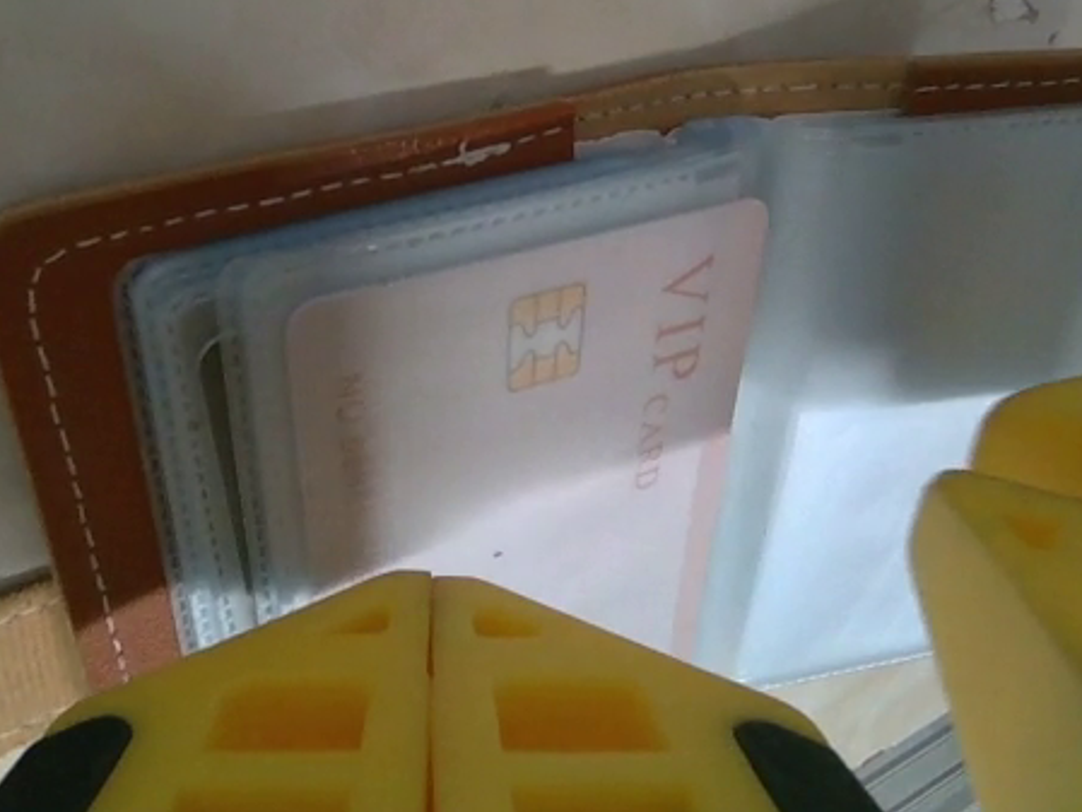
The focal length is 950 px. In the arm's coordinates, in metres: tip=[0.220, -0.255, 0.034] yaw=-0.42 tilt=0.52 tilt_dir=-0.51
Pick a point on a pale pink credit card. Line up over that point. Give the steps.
Pale pink credit card: pixel (514, 389)
Spot straight below the gripper: (391, 562)
Gap right in the image ~ 0.014 m
Gap up in the image ~ 0.018 m
Image right, in the arm's axes = (cos(yaw), sin(yaw)) = (cos(-0.42), sin(-0.42)) = (0.913, -0.408)
Image up, in the arm's axes = (-sin(yaw), cos(yaw)) = (0.408, 0.913)
Move = gap right * image right + gap up * image up = 0.014 * (0.913, -0.408) + 0.018 * (0.408, 0.913) = (0.020, 0.011) m
Target = tip + move = (0.220, -0.255) + (0.020, 0.011) = (0.240, -0.244) m
Distance to move = sqrt(0.020**2 + 0.011**2) = 0.023 m
Lined up already (within 0.02 m)? 0.023 >= 0.02, so no
